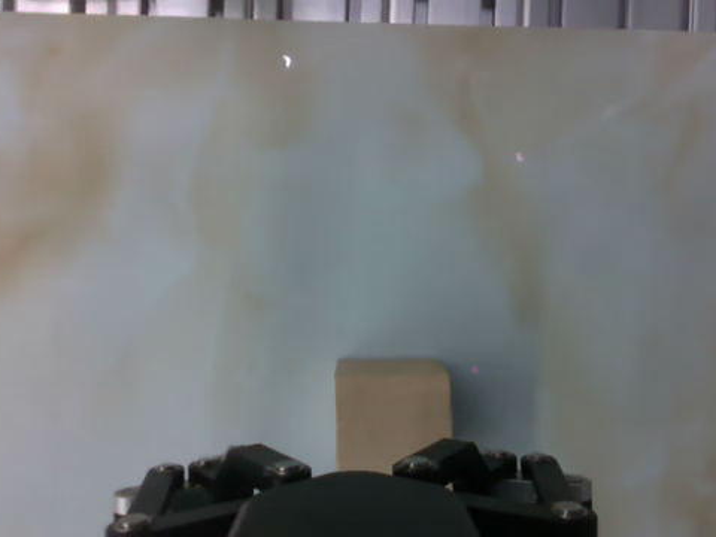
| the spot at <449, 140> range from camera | 0.399 metres |
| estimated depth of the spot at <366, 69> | 0.398 metres |
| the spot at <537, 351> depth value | 0.399 metres |
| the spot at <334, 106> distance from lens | 0.397 metres |
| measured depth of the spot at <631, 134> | 0.401 metres |
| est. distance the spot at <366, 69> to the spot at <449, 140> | 0.065 metres |
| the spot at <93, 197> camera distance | 0.393 metres |
